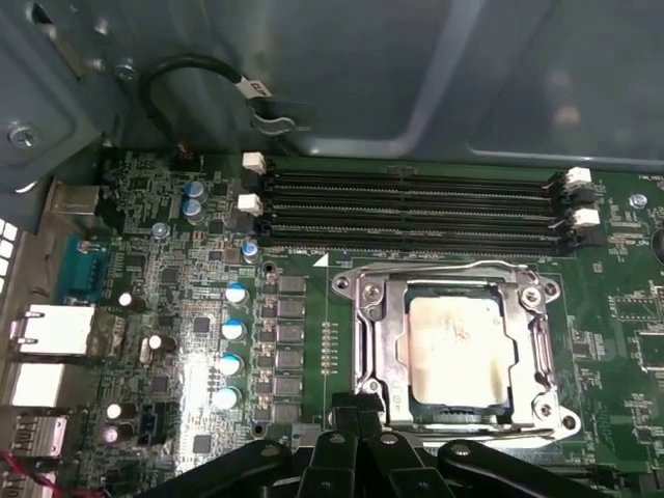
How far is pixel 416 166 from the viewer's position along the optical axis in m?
0.202

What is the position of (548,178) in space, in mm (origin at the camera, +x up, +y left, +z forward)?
(37, -108, 203)

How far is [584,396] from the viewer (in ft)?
0.570

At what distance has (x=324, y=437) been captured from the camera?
11.3 centimetres

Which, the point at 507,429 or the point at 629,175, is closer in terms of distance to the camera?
the point at 507,429

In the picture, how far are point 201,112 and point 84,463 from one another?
14.7cm

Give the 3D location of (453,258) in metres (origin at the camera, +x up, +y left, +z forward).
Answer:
(-0.002, -0.056, 0.189)

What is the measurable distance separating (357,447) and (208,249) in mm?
112

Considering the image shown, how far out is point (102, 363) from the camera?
164 mm

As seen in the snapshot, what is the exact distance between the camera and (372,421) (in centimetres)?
13.3

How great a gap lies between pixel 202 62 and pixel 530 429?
0.620 feet

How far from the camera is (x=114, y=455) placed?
15.7cm

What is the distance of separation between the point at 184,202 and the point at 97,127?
54mm

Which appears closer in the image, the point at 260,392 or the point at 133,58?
the point at 133,58

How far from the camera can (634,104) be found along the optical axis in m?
0.164

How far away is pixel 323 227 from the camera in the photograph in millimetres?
191

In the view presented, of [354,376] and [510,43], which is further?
[354,376]

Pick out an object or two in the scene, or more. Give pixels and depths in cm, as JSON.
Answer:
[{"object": "green motherboard", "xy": [177, 270], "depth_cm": 18.2}, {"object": "case wall", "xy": [415, 73], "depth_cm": 15.4}, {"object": "cpu", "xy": [457, 348], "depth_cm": 16.9}]
